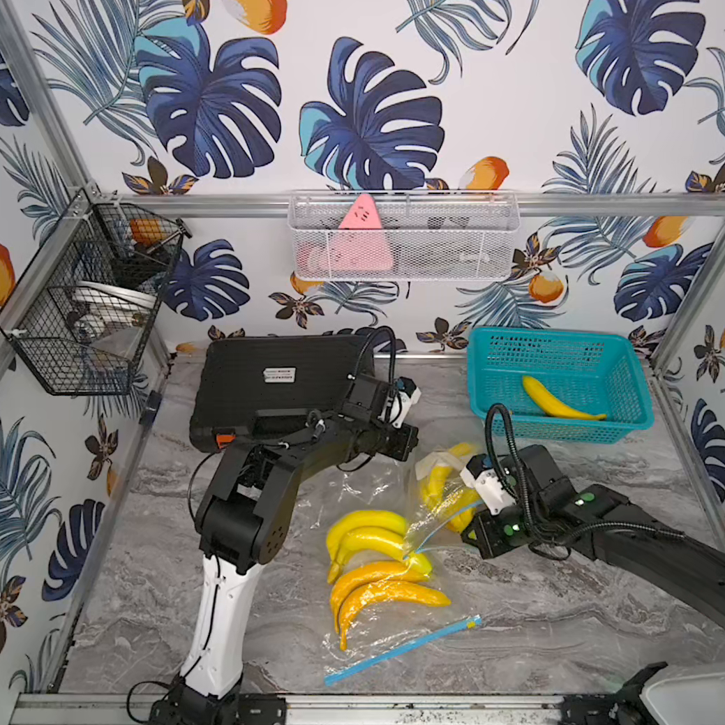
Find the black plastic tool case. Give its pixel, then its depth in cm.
(273, 384), 109.2 cm
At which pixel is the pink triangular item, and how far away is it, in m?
(360, 238), 0.939 m
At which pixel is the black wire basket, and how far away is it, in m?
(79, 319), 0.851 m
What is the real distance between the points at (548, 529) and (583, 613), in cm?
33.4
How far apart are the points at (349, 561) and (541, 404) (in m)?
0.535
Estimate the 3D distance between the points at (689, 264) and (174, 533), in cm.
115.8
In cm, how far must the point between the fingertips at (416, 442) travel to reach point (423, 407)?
13.7
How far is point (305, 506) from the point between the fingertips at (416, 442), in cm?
25.1
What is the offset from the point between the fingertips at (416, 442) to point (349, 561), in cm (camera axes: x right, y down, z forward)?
-12.5, 20.4, -11.8
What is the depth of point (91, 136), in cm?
86.8
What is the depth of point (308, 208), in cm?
94.4
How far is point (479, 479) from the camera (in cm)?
78.1
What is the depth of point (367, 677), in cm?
81.0
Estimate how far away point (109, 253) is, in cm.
98.5
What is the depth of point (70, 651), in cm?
84.5
